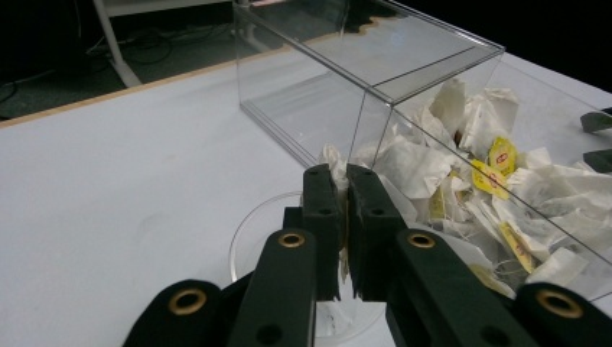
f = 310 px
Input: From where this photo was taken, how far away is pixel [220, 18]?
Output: ~208.0 centimetres.
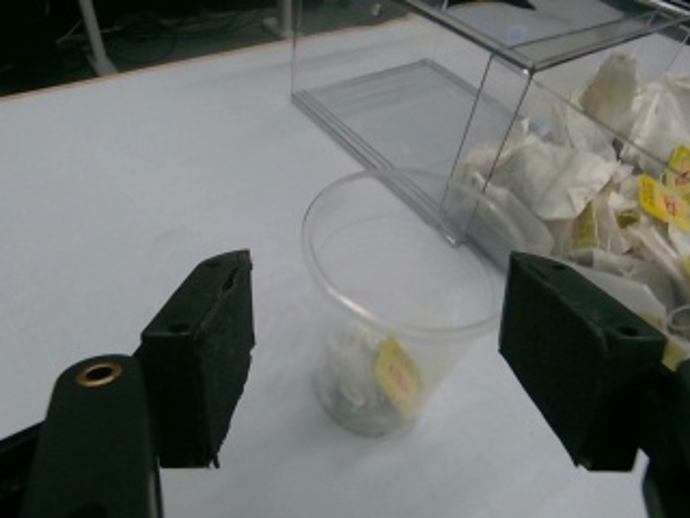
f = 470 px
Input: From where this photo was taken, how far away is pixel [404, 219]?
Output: ~17.7 centimetres.
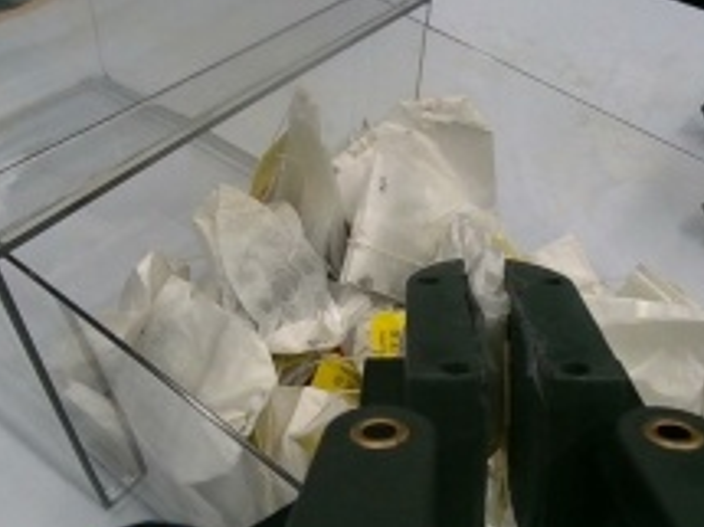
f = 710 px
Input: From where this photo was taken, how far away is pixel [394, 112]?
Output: ~23.0 centimetres.
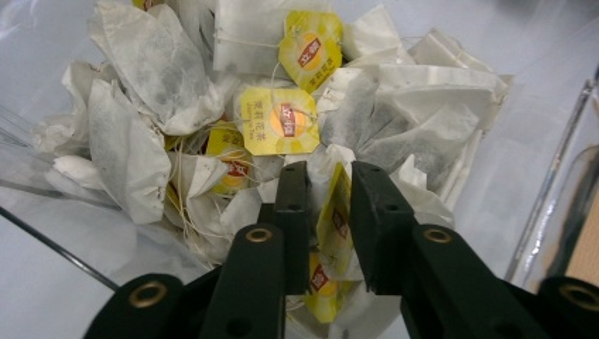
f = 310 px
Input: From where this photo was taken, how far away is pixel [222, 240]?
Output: ~11.2 centimetres.
